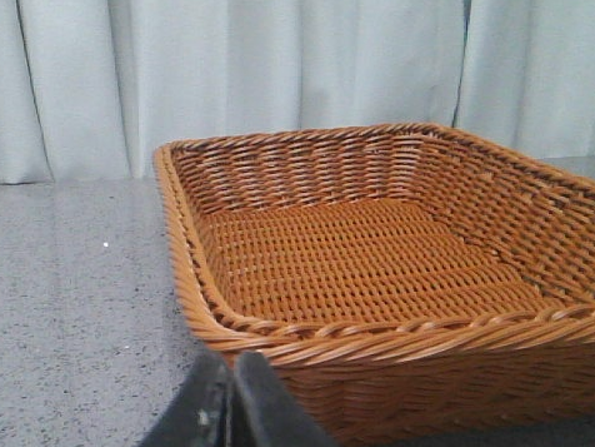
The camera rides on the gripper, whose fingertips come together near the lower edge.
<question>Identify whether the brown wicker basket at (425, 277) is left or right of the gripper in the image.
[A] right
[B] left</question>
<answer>A</answer>
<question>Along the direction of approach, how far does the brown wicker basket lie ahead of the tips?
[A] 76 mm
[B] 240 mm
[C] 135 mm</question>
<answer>B</answer>
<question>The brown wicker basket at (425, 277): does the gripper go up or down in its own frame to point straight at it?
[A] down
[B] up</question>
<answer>A</answer>
